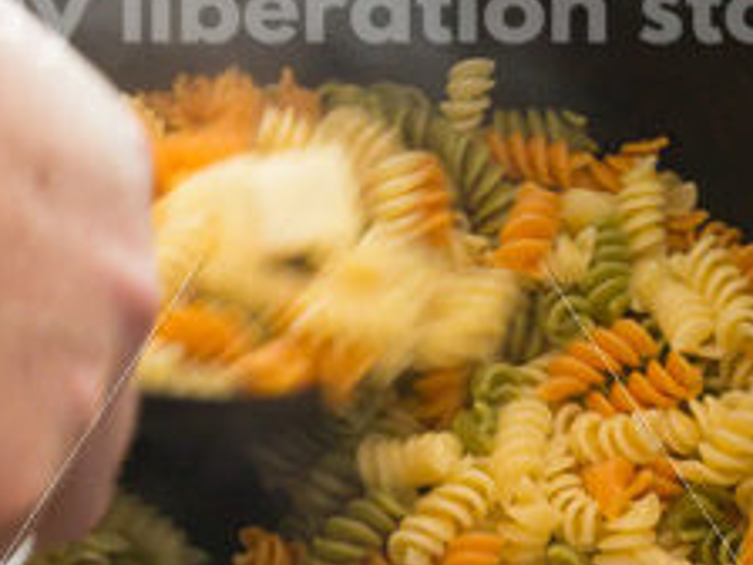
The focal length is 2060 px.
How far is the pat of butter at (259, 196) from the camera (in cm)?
62.8
